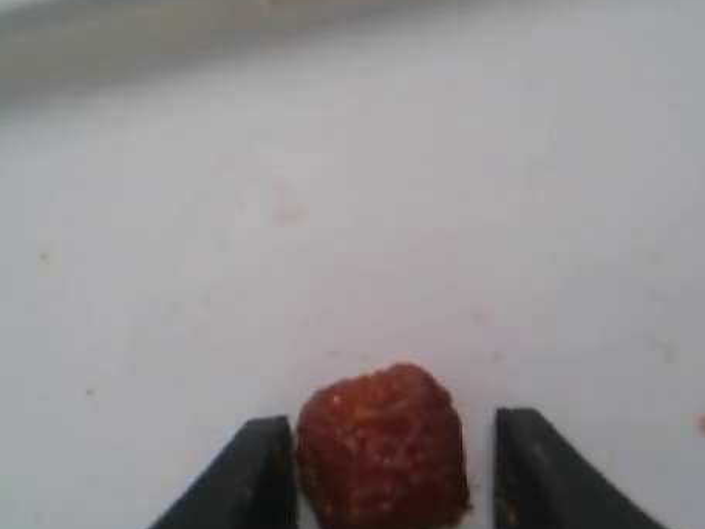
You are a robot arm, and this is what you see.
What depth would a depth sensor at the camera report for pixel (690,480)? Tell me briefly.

The depth is 12.3 centimetres.

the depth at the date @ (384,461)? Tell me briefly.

9.6 centimetres.

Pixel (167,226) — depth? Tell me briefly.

The depth is 11.7 centimetres.

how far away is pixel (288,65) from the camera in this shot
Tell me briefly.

It's 10.9 centimetres away.

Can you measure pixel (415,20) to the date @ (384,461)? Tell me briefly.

~6.0 centimetres

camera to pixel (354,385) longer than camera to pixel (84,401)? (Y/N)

N.

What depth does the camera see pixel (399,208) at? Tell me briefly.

Maybe 11.4 centimetres.

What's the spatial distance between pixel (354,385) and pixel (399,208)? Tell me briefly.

Straight line: 2.9 centimetres.

